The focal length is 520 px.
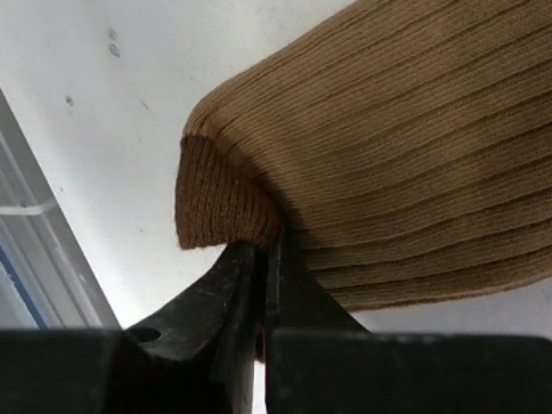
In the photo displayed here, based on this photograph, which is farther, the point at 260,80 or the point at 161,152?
the point at 161,152

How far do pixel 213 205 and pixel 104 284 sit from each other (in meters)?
0.139

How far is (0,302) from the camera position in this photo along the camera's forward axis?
33.6 cm

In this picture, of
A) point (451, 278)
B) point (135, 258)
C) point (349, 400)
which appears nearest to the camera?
point (349, 400)

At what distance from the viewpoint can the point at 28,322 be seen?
319 millimetres

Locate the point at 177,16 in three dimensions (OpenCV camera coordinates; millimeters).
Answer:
(-27, -52, 140)

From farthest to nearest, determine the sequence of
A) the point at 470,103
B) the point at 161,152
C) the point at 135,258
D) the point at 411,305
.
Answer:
1. the point at 135,258
2. the point at 161,152
3. the point at 411,305
4. the point at 470,103

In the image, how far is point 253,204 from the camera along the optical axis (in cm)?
13.0

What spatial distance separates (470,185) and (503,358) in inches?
3.05

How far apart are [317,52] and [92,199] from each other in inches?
5.47

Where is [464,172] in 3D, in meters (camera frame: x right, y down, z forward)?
(0.038, -0.007, 0.104)

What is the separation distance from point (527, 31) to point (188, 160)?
83 millimetres

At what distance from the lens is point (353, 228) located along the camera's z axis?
0.411 ft

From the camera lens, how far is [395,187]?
0.373ft

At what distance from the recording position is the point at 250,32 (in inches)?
5.05

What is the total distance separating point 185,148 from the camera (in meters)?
0.135

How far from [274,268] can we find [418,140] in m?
0.040

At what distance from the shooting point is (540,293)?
0.118 metres

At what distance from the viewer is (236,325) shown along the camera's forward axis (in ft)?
0.267

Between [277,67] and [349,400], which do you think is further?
[277,67]

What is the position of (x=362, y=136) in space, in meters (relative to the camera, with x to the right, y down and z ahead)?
(0.019, -0.015, 0.112)

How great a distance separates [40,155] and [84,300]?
0.083 metres
